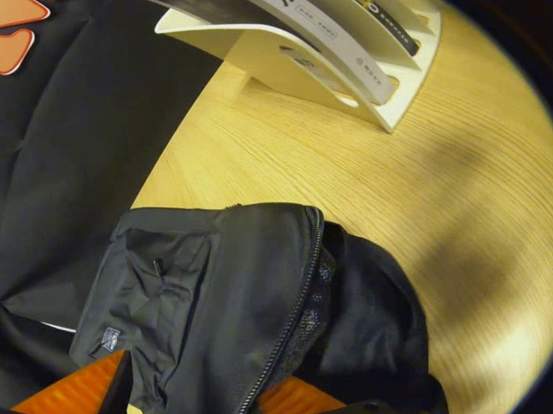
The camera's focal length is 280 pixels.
<question>Who is nearer to the camera, point <26, 159> or point <55, 327>?</question>
<answer>Point <26, 159></answer>
<question>which is deeper point <345, 207> or point <5, 355></question>
<answer>Point <5, 355></answer>
<question>From this vantage point, how far off is point <172, 49> (inches)? A rough figure will do.</question>
<answer>Approx. 19 inches</answer>
<question>Camera distance of point <329, 208> (inches)? A rough figure will do.</question>
<answer>Approx. 11 inches</answer>
